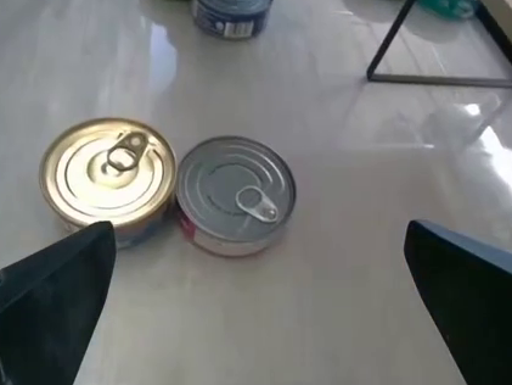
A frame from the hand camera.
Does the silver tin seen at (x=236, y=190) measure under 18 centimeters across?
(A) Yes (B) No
(A)
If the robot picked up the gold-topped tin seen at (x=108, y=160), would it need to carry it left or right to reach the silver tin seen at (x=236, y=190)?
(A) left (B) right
(B)
